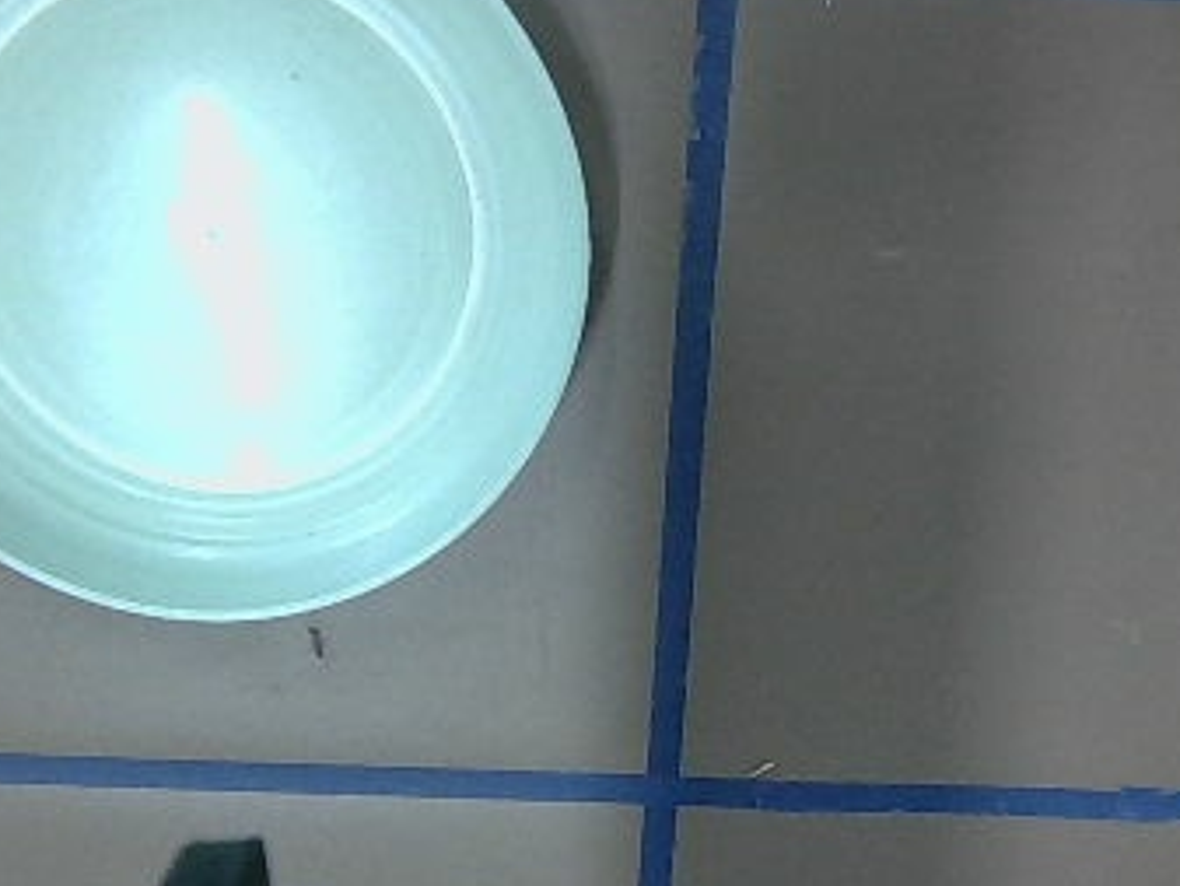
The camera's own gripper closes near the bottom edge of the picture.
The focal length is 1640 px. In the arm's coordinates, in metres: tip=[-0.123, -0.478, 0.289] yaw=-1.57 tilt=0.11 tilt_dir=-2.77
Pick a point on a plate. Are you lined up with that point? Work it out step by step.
Plate: pixel (183, 187)
Spot straight below the gripper: (667, 288)
Error right in the picture ≈ -0.123 m
Error up in the picture ≈ 0.031 m
Picture right, in the arm's axes = (cos(yaw), sin(yaw)) = (cos(-1.57), sin(-1.57)) = (0.001, -1.000)
Picture up, in the arm's axes = (-sin(yaw), cos(yaw)) = (1.000, 0.001)
Move = error right · picture right + error up · picture up = -0.123 · (0.001, -1.000) + 0.031 · (1.000, 0.001) = (0.031, 0.123) m
Goal = tip + move = (-0.123, -0.478) + (0.031, 0.123) = (-0.092, -0.355) m
Length of the move = √(0.031² + 0.123²) = 0.127 m
Lined up (within 0.02 m)? 0.127 ≥ 0.02, so no
